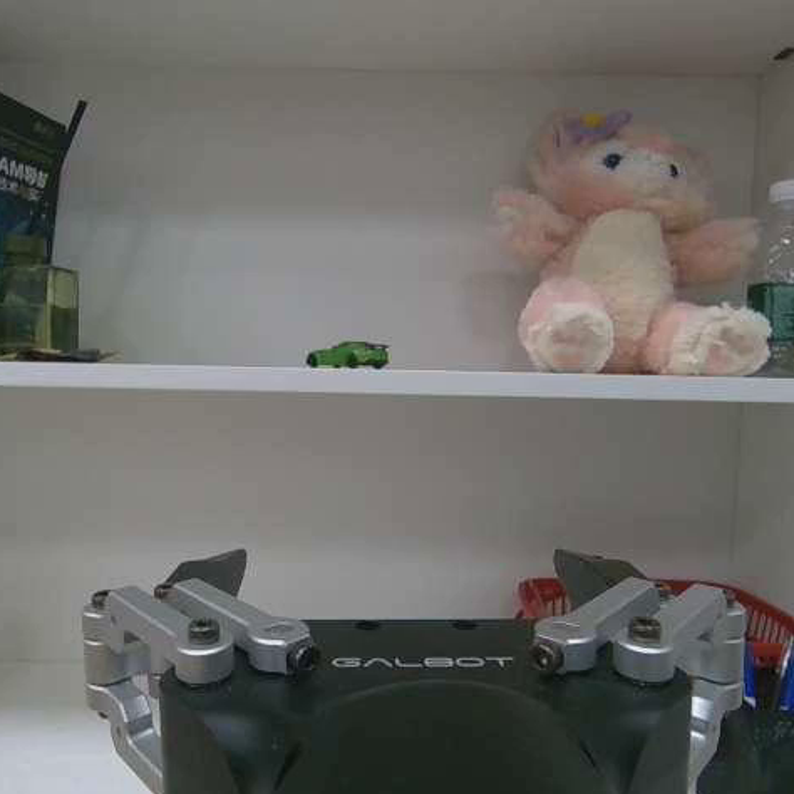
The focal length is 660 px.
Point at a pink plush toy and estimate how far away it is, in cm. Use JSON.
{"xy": [617, 230], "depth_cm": 61.1}
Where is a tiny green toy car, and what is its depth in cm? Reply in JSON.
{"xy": [352, 352], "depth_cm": 58.6}
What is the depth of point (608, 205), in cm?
62.2
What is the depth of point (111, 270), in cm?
73.3
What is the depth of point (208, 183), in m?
0.726
